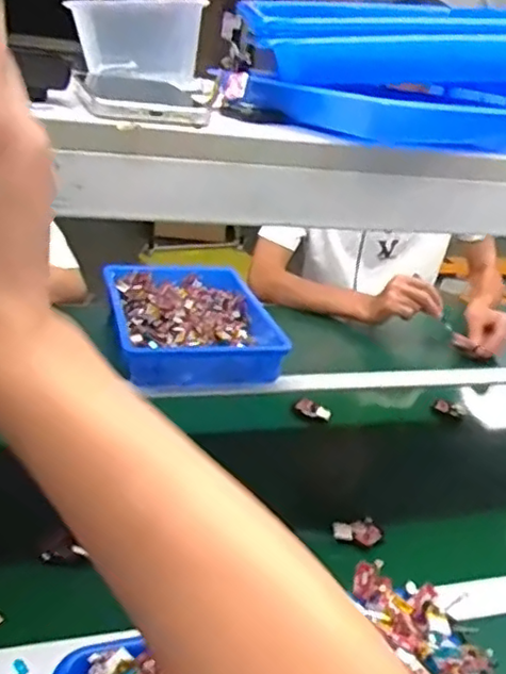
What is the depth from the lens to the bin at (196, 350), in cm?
109.6
